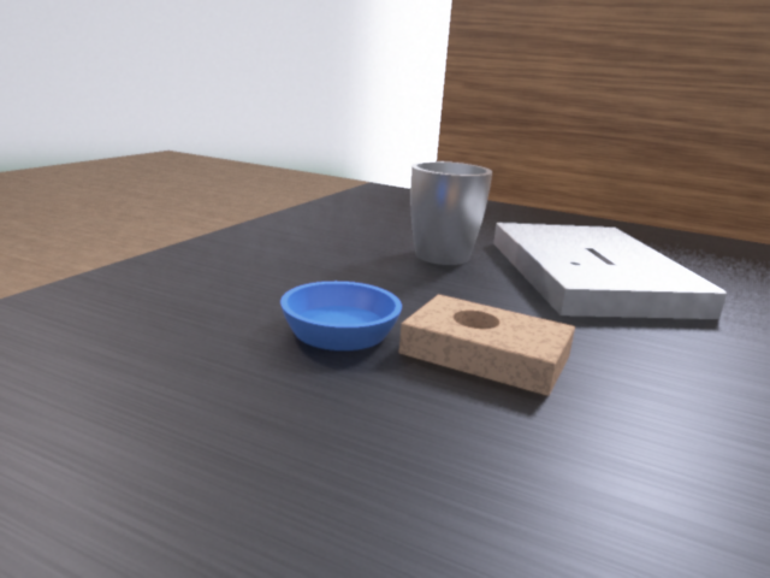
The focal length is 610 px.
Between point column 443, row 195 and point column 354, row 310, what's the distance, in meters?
around 0.098 metres
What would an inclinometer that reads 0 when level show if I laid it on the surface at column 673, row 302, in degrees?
around 90°
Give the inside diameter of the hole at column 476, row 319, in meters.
around 0.019 metres
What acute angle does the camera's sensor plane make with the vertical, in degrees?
around 21°
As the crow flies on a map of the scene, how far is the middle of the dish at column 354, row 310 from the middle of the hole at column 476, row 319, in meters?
around 0.056 metres
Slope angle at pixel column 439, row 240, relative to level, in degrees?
around 79°
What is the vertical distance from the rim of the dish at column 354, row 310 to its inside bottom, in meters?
around 0.010 metres
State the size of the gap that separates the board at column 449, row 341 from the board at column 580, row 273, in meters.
around 0.043 metres
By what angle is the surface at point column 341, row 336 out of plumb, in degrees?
around 22°
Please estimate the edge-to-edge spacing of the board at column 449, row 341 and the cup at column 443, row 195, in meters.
around 0.081 metres
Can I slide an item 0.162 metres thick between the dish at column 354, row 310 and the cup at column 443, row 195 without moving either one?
nope
